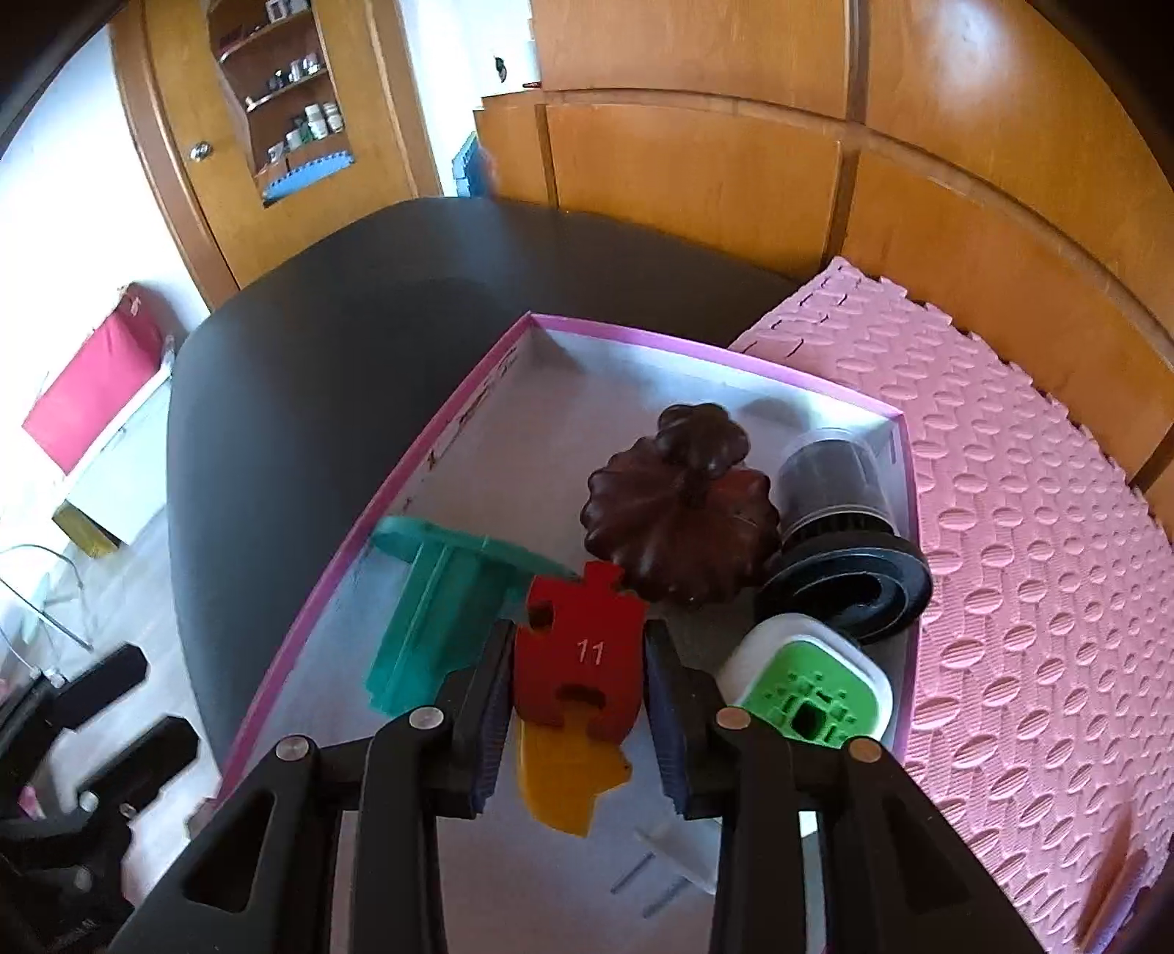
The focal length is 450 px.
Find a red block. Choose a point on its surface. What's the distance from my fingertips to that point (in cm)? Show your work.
Where the fingertips would meet: at (581, 636), depth ≈ 12.9 cm
Red block: at (580, 647), depth ≈ 11.0 cm
Ahead = object depth − fingertip depth = 11.0 − 12.9 = -1.9 cm
Right of the fingertips ≈ 0.0 cm
Down from the fingertips ≈ -0.2 cm
Distance = √(ahead² + right² + down²) = √((-1.9)² + 0.0² + (-0.2)²) = 1.9 cm
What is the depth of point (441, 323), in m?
0.34
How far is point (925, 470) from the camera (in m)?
0.18
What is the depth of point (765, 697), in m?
0.10
